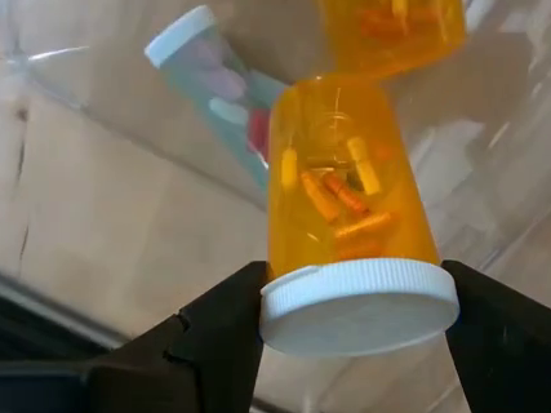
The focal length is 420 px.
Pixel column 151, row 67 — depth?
about 179 millimetres
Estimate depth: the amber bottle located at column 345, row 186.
about 96 millimetres
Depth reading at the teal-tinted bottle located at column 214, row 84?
about 170 millimetres
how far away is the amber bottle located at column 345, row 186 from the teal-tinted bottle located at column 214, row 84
about 95 millimetres
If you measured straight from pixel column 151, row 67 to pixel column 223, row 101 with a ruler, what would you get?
about 34 millimetres
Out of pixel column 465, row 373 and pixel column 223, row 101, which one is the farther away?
pixel column 223, row 101
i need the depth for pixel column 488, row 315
about 75 millimetres
